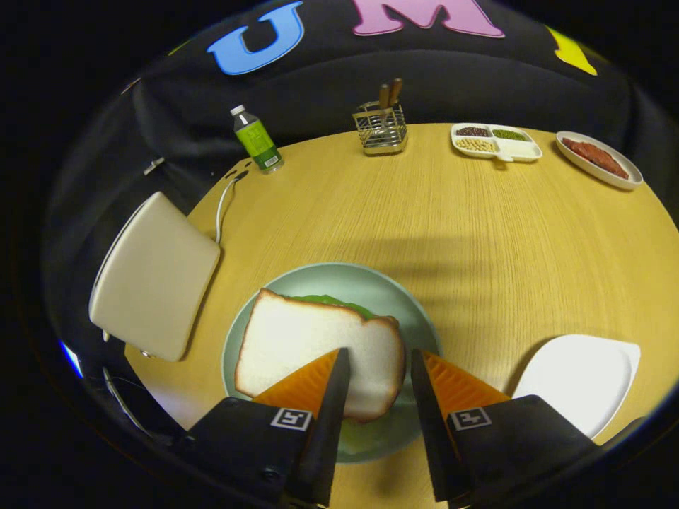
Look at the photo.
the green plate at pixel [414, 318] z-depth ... 16.2 cm.
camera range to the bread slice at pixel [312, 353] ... 14.8 cm.
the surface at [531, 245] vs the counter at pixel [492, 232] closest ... The surface at [531, 245].
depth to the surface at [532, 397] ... 4.9 cm.
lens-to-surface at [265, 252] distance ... 31.9 cm.
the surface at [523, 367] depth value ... 11.9 cm.
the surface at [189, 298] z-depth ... 26.8 cm.
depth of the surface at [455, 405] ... 6.8 cm.
